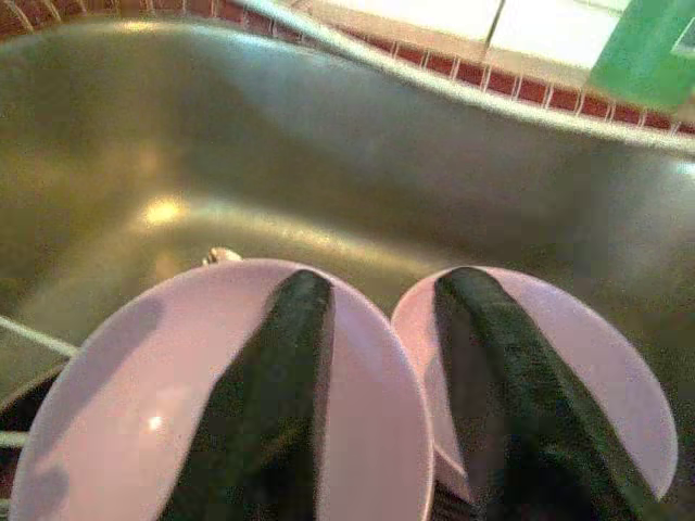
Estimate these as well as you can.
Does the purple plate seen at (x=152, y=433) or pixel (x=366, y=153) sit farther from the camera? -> pixel (x=366, y=153)
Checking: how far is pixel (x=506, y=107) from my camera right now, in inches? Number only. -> 9.7
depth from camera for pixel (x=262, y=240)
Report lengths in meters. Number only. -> 0.316
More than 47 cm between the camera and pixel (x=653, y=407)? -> no
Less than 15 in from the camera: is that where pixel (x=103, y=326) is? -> yes
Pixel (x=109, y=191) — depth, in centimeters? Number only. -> 27.3
